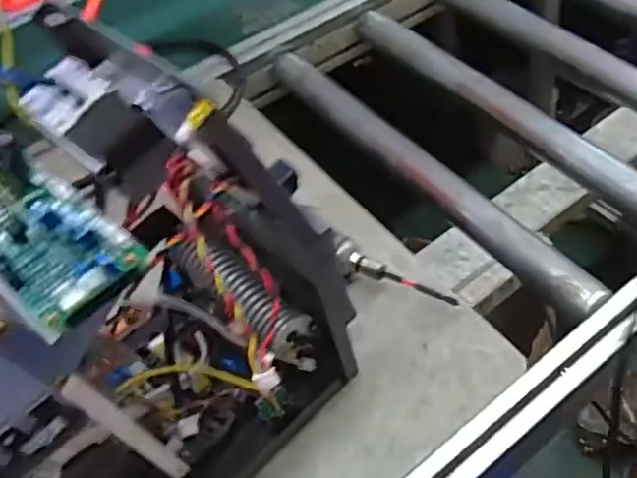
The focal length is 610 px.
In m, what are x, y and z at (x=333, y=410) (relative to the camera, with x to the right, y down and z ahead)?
(0.016, 0.150, 0.531)

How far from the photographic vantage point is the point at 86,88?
1.407 ft

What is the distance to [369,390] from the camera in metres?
0.537

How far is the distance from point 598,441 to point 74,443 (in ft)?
3.126

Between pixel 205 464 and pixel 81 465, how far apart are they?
87 mm

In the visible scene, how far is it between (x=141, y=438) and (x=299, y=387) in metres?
0.125

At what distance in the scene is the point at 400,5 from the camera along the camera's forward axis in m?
0.993

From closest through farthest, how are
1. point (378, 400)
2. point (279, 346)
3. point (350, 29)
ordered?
1. point (279, 346)
2. point (378, 400)
3. point (350, 29)

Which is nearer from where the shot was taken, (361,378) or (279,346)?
(279,346)

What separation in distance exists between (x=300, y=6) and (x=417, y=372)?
0.664 m

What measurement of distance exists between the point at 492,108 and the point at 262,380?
0.560m

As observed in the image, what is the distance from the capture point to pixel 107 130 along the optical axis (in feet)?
1.411

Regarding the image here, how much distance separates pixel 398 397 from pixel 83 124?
31.1 centimetres

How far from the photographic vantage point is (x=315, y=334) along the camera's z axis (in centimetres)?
54.0

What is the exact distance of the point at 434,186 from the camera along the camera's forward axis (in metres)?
0.723

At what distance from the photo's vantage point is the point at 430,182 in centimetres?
72.8

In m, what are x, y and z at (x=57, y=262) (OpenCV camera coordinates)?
(-0.137, 0.015, 0.379)

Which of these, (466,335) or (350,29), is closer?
(466,335)

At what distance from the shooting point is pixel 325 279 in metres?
0.457

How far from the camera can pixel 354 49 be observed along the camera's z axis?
3.191ft

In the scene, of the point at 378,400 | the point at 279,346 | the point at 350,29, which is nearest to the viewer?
the point at 279,346

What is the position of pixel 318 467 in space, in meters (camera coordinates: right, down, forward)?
(0.003, 0.189, 0.502)
